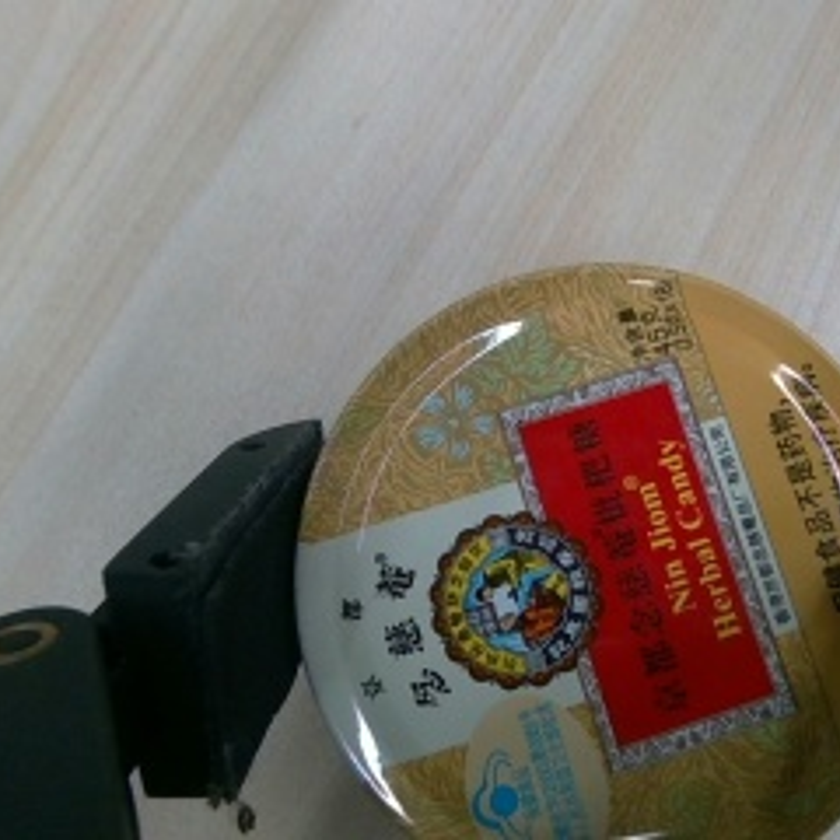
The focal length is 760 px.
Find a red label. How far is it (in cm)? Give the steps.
Pixel: (677, 656)
Edge pixels: (592, 407), (696, 719)
Span in pixels = √((696 - 592)² + (719 - 407)²) = 329 px
Real span ≈ 3.4 cm
Distance = focal length · real span / span in pixels = 760 · 3.4 / 329 = 7.9 cm
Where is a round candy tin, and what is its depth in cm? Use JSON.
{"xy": [610, 586], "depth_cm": 7.9}
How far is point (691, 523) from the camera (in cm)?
8.0
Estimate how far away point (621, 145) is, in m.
0.136
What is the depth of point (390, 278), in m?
0.130
